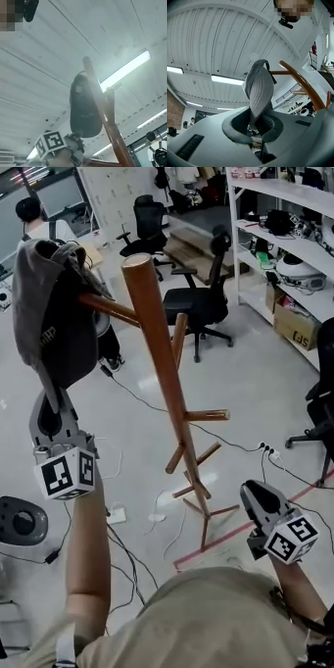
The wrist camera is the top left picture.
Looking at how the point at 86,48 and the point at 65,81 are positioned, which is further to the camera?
the point at 65,81

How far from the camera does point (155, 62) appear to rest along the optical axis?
6.654 feet

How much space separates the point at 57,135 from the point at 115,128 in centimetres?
20.2

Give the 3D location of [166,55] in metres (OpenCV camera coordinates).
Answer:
(1.524, -0.691, 1.926)

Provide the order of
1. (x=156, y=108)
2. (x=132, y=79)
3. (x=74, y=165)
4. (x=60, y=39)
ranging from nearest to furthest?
(x=74, y=165), (x=60, y=39), (x=132, y=79), (x=156, y=108)

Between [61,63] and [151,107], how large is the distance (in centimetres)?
292.6

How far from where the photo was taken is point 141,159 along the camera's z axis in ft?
12.80

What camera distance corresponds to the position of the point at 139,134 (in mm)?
4491

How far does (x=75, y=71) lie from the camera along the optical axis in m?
1.96

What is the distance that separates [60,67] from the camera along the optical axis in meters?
1.88

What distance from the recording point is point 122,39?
1.71m

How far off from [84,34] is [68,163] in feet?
5.10

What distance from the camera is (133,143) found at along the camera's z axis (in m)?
4.56

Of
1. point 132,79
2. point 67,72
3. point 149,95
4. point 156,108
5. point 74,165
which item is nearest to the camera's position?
point 74,165

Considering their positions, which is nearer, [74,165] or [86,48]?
[74,165]

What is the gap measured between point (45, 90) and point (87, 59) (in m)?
1.74

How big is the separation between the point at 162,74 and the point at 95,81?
257.6cm

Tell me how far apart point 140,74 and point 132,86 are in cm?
32.8

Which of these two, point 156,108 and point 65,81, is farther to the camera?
point 156,108

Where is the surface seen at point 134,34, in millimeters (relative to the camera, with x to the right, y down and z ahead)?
(670, -786, 1646)

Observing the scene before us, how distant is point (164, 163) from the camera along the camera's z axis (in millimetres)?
1294

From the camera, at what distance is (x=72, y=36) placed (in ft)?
5.28

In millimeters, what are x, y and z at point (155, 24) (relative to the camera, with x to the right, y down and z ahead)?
(944, -997, 1538)
